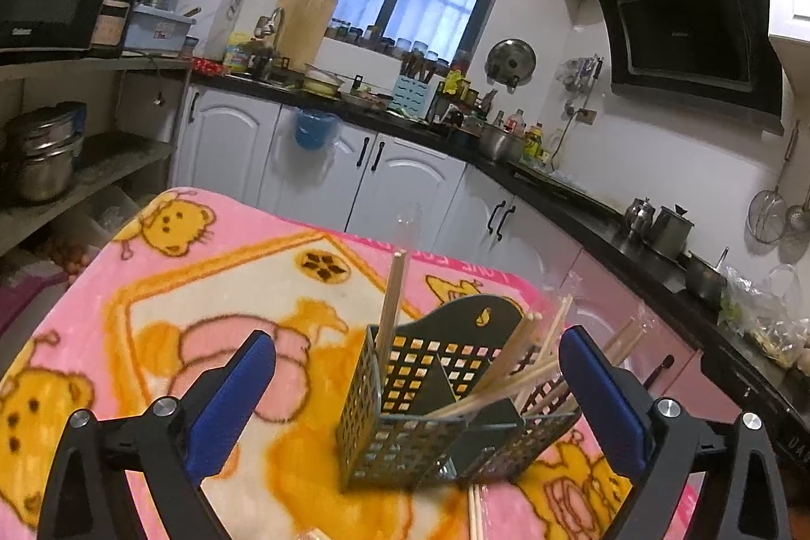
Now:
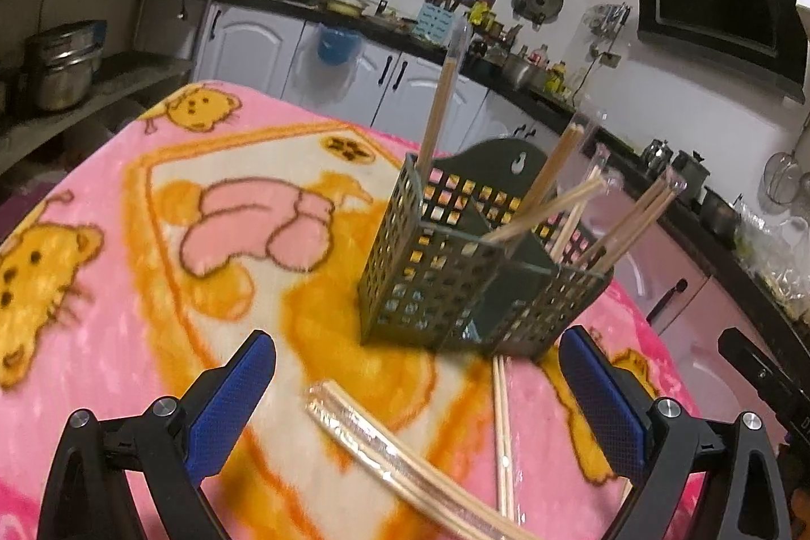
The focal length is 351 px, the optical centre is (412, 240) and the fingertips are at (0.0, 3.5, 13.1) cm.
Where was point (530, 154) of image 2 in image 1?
[494, 307]
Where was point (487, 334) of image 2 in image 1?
[462, 472]
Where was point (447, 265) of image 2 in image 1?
[417, 429]
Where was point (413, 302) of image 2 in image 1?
[391, 453]
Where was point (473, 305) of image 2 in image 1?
[448, 450]
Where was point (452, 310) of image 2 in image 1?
[430, 455]
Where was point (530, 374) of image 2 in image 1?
[506, 496]
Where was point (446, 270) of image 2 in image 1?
[418, 431]
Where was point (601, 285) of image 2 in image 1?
[571, 419]
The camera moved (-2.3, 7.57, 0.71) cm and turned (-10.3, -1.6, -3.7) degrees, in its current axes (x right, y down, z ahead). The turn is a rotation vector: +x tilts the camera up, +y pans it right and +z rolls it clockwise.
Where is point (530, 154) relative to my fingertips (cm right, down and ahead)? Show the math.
In image 1: (494, 307)
Lens distortion: too large to triangulate
Depth by eye ≈ 25.7 cm
Right of the camera ≈ 9.2 cm
Down from the camera ≈ -6.7 cm
From the fingertips = (right, down, depth) − fingertips = (9.2, -6.7, 25.7) − (0.0, 3.5, 13.1) = (9.2, -10.2, 12.6) cm
Would the fingertips close on that exact spot? no
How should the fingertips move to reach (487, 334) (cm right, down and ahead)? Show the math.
In image 1: (462, 472)
Lens distortion: too large to triangulate
Depth by eye ≈ 26.8 cm
Right of the camera ≈ 6.0 cm
Down from the camera ≈ 7.5 cm
From the fingertips = (right, down, depth) − fingertips = (6.0, 7.5, 26.8) − (0.0, 3.5, 13.1) = (6.0, 4.0, 13.7) cm
Would the fingertips close on that exact spot? no
